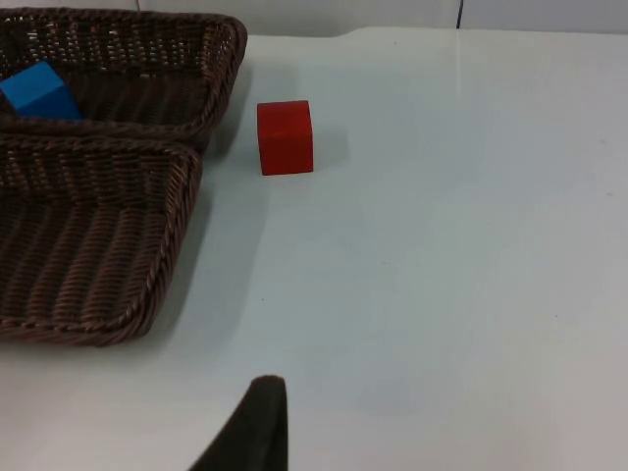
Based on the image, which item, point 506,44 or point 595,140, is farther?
point 506,44

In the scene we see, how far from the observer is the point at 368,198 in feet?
1.80

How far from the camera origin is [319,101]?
64.7 centimetres

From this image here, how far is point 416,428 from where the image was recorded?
40.7 cm

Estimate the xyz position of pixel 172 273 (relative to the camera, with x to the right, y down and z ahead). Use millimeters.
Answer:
(-101, 15, 429)

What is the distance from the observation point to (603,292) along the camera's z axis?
474 millimetres

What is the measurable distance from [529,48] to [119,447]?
606 millimetres

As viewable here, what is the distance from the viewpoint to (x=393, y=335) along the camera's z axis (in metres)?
0.46

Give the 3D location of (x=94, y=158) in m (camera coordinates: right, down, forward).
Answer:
(-0.186, -0.080, 0.513)

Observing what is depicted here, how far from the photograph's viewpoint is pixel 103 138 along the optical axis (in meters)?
0.51

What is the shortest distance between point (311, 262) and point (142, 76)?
31.5 centimetres

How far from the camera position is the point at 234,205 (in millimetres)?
550

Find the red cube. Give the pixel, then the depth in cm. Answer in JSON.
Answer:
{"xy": [286, 135], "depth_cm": 54.0}

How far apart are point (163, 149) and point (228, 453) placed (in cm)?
44.7

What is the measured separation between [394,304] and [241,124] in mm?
272

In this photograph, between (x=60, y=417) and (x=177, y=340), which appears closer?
(x=60, y=417)

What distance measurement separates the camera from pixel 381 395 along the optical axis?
42.3 cm

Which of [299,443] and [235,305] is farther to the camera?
[235,305]
